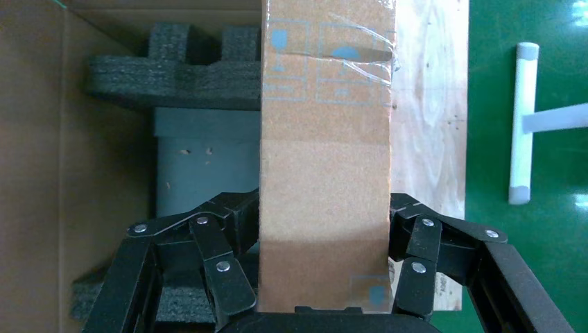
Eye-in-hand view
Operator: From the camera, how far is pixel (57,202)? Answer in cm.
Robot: approx. 31.1 centimetres
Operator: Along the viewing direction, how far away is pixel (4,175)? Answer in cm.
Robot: approx. 25.6 centimetres
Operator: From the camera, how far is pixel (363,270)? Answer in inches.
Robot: approx. 4.7 inches
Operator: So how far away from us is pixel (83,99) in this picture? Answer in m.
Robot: approx. 0.340 metres
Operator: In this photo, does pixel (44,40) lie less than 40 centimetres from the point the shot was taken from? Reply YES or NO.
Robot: YES
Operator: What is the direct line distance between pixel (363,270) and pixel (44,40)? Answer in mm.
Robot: approx. 358 millimetres
